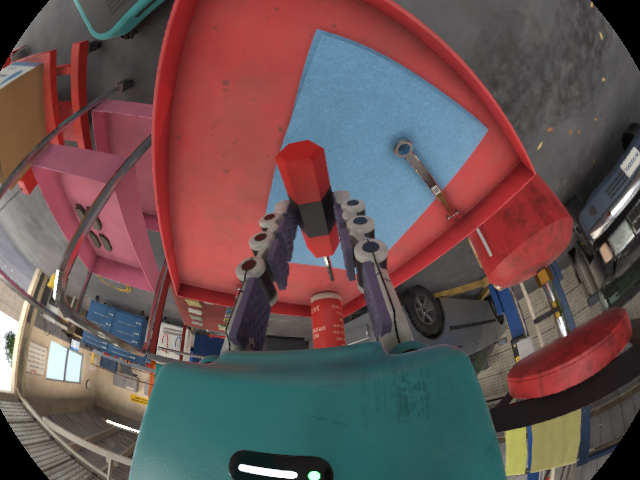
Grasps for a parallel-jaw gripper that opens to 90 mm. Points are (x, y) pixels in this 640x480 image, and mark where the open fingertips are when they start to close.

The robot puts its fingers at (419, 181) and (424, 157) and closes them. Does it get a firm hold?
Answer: No

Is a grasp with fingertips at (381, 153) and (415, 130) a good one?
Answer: No

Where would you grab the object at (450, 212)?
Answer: [[422, 194], [444, 178]]

